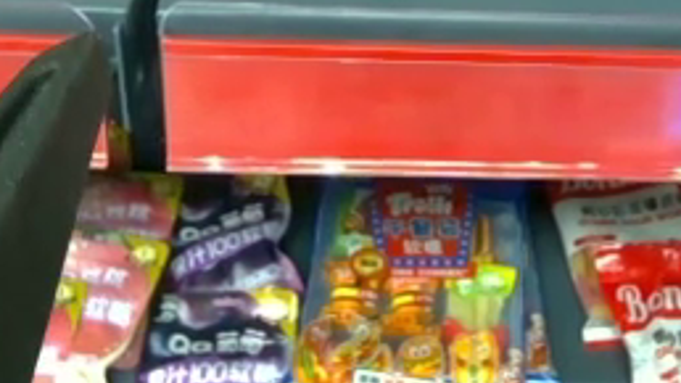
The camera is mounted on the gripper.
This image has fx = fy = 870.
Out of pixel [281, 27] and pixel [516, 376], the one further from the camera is pixel [516, 376].
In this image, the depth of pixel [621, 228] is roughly 21.9 in.
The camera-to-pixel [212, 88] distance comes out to 8.6 in.
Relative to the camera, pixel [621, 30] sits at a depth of 8.3 in.
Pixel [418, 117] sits 8.6 in from the camera.
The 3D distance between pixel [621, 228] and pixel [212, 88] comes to 15.8 in.
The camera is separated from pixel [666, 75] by 8.3 in.
